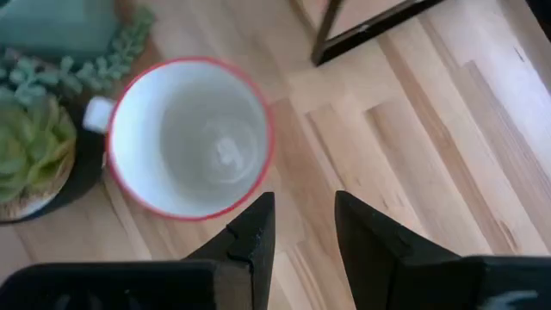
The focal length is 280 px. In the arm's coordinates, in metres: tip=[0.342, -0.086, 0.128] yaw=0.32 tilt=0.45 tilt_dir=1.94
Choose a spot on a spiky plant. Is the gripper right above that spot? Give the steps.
Spiky plant: pixel (37, 127)
Where the gripper would land: (296, 191)
Offset right in the image ≈ -0.163 m
Offset up in the image ≈ 0.041 m
Image right, in the arm's axes = (cos(yaw), sin(yaw)) = (cos(0.32), sin(0.32)) = (0.949, 0.315)
Image up, in the arm's axes = (-sin(yaw), cos(yaw)) = (-0.315, 0.949)
Move = offset right × image right + offset up × image up = -0.163 × (0.949, 0.315) + 0.041 × (-0.315, 0.949) = (-0.168, -0.012) m
Target = tip + move = (0.342, -0.086) + (-0.168, -0.012) = (0.174, -0.098) m
Length of the move = √((-0.168)² + (-0.012)²) = 0.168 m
Lined up (within 0.02 m)? 0.168 ≥ 0.02, so no
